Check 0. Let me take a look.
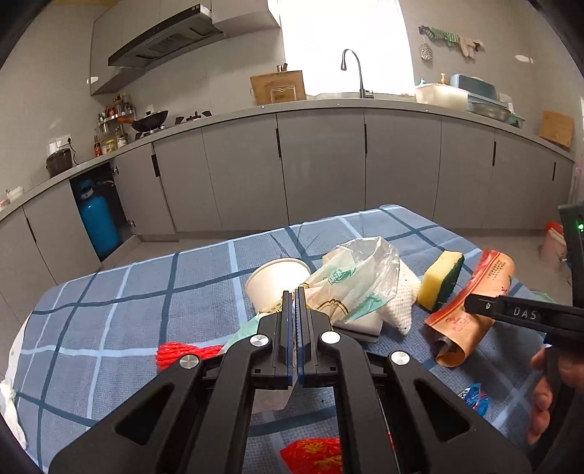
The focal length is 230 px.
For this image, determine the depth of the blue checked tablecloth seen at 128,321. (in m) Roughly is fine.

0.24 m.

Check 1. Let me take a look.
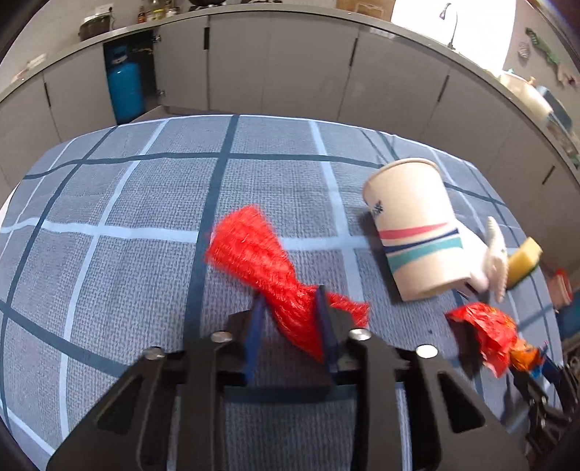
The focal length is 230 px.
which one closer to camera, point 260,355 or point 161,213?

Point 260,355.

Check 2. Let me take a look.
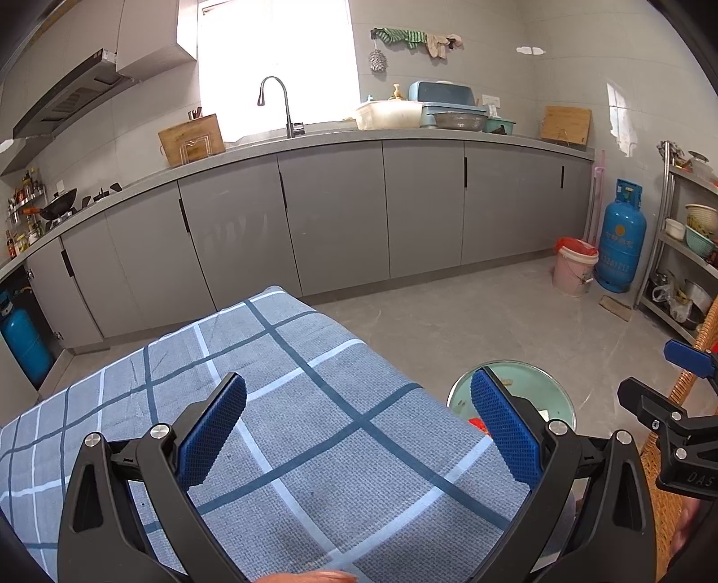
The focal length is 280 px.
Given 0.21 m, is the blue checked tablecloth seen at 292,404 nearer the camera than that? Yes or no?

No.

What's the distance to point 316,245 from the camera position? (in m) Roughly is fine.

1.17 m.

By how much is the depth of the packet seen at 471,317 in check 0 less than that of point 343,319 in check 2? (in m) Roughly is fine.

1.08 m.

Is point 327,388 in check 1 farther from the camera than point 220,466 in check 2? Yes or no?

No.

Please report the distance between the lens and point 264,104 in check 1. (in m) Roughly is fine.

1.09 m.

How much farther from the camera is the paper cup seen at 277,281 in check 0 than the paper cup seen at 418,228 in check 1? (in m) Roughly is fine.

0.08 m.

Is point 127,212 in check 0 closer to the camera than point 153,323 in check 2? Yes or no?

No.

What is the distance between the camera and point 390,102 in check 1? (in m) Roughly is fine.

0.84 m.

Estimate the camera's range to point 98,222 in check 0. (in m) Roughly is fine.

1.21 m.

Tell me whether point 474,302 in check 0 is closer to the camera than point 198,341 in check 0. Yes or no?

Yes.

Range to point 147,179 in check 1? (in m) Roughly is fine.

0.19 m.

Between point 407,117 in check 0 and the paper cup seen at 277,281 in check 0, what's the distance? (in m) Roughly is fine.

1.09 m.

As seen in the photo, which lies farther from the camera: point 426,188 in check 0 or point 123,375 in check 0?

Point 426,188 in check 0.

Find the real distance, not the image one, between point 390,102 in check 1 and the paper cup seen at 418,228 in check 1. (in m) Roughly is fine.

1.02 m.

